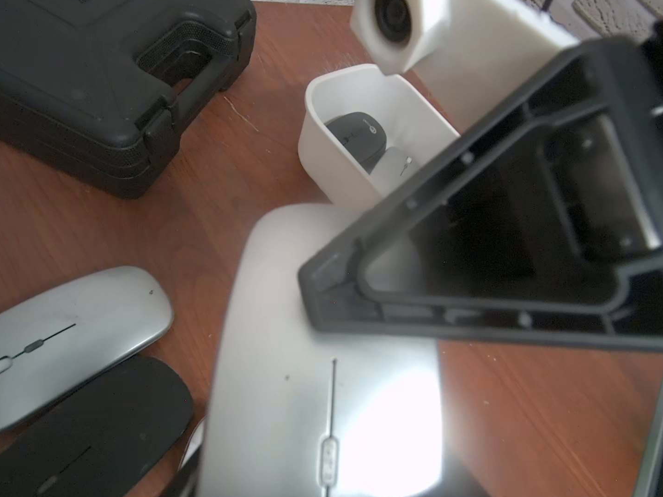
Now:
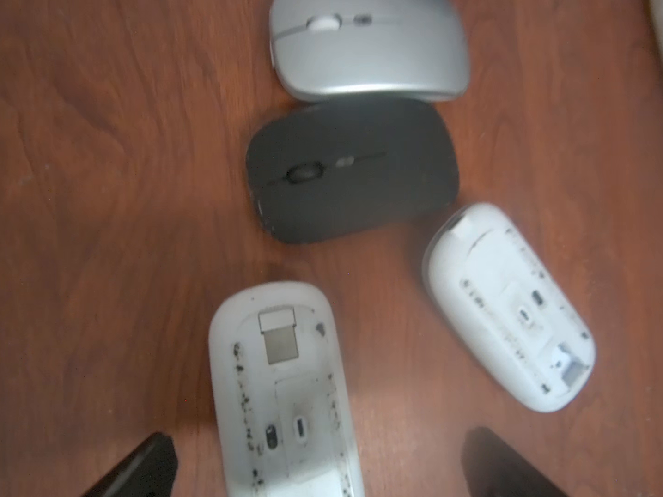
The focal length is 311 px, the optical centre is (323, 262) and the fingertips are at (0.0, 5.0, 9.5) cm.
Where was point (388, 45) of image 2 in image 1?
[69, 348]
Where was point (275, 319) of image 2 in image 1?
out of view
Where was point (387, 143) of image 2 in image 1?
[92, 433]
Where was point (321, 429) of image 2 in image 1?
out of view
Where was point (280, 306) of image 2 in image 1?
out of view
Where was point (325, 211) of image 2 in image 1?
out of view
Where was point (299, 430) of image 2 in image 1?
out of view
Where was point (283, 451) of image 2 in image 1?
out of view
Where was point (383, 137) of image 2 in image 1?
[87, 430]
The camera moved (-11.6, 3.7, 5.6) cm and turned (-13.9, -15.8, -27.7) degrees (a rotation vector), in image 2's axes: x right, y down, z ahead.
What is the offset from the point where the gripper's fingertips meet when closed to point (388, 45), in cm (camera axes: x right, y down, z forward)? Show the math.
Same point in image 1: (69, 348)
Lens distortion: small
With the camera's turn undone = (69, 348) rotated by (13.9, 15.8, 27.7) degrees = (193, 177)
Parallax in x = 193 - 388 = -195 px
Pixels from centre = 193 - 323 = -130 px
Depth = (focal length × move right - pixels from centre × move ahead) / parallax = (311 × (-11.6) - (-130) × 5.6) / (-195) = (-3607.6 - (-728)) / (-195) = -2879.6 / (-195) = 14.8 cm
Right of the camera ≈ 3.1 cm
Down from the camera ≈ -9.7 cm
Offset = (right, down, depth) - fingertips = (3.1, -9.7, 14.8) - (0.0, 5.0, 9.5) = (3.1, -14.7, 5.3) cm
Between the fingers? no
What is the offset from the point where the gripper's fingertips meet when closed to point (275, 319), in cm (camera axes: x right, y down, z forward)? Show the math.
Same point in image 1: out of view, so can't triangulate
Depth by eye ≈ 12.3 cm
Right of the camera ≈ -1.9 cm
Down from the camera ≈ 2.1 cm
Offset = (right, down, depth) - fingertips = (-1.9, 2.1, 12.3) - (0.0, 5.0, 9.5) = (-1.9, -2.9, 2.8) cm
Between the fingers? no
